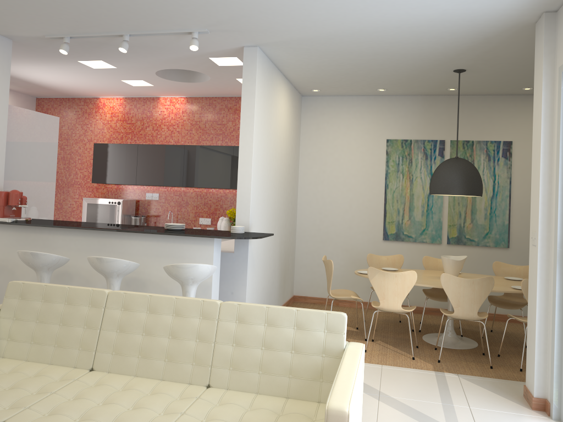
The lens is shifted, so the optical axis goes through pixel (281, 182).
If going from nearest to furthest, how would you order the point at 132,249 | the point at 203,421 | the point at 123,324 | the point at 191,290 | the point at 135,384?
the point at 203,421, the point at 135,384, the point at 123,324, the point at 191,290, the point at 132,249

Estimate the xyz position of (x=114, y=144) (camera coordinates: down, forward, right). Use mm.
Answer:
(-620, 7927, -2727)

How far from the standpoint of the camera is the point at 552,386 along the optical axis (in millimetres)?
3700

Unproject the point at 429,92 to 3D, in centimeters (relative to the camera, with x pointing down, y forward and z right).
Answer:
(-129, 701, 212)

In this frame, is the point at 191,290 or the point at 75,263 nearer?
the point at 191,290

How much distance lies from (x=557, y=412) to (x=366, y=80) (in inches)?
168

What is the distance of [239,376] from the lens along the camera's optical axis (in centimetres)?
286

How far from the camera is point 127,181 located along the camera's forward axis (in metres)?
7.84

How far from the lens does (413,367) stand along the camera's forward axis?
4.74 meters

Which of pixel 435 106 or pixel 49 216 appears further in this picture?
pixel 435 106

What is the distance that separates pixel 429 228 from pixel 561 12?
380cm

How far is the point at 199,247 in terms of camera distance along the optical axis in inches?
180

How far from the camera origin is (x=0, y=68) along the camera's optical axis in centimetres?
524

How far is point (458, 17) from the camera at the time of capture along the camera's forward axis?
4.16 meters

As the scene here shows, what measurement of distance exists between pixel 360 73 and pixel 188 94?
122 inches

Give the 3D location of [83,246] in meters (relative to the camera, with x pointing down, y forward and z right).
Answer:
(0.64, 4.85, -1.98)

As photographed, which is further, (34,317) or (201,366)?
(34,317)

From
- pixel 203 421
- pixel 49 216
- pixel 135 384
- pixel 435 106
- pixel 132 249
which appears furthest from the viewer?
pixel 435 106

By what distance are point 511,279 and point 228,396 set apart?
14.3 feet

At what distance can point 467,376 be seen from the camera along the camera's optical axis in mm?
4544

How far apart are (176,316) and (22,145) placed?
3.88 meters

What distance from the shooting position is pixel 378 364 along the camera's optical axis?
478 cm

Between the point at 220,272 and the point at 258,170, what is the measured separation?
119cm
